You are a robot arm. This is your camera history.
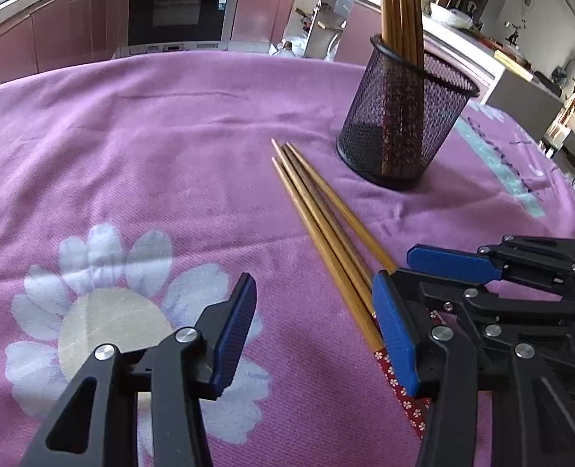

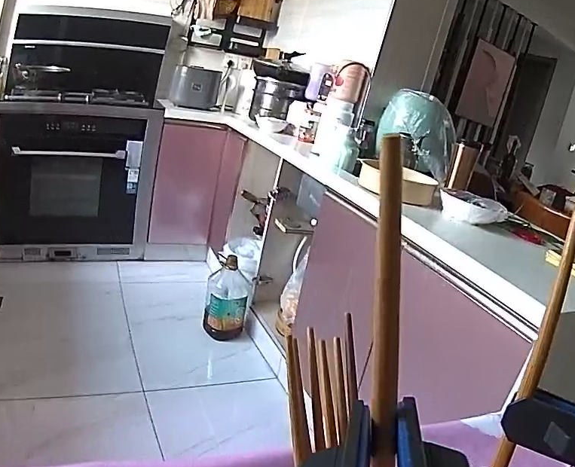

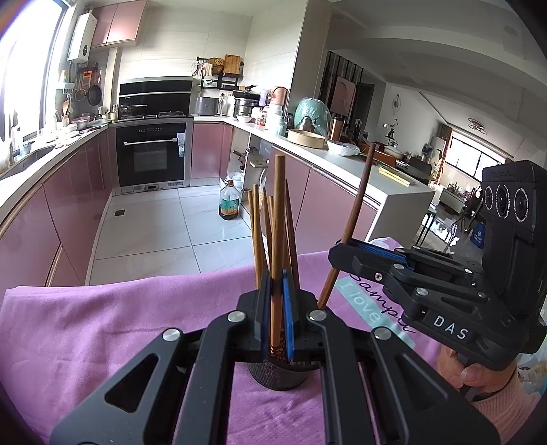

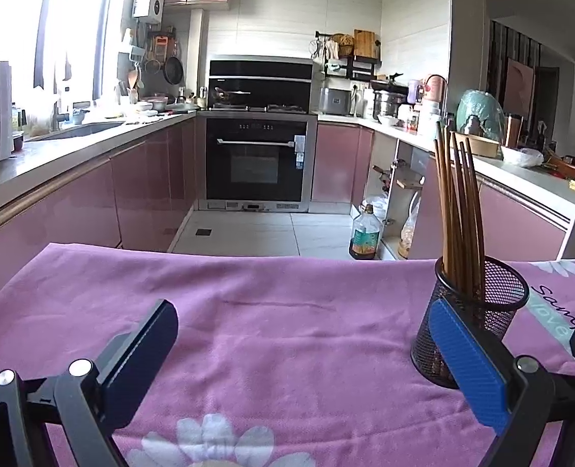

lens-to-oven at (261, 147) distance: 226.8 cm.
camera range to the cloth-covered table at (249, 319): 30.6 cm.
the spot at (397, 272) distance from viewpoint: 38.6 cm.
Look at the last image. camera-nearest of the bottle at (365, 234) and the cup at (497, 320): The cup.
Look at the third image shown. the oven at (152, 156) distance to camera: 183.1 cm.
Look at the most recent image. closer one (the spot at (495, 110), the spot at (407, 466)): The spot at (407, 466).
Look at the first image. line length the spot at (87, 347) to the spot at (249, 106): 22.4 cm.
